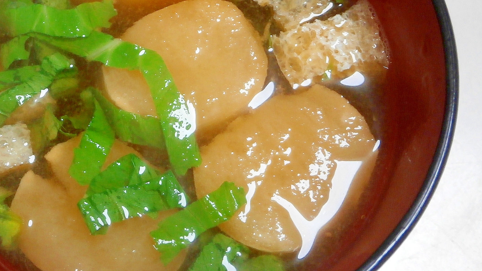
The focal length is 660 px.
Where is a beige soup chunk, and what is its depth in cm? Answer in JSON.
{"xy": [290, 166], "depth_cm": 13.9}
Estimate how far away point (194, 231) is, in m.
0.134
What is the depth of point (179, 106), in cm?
14.1
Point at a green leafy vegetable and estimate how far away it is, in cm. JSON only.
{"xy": [157, 85], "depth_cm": 13.9}
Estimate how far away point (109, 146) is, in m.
0.139
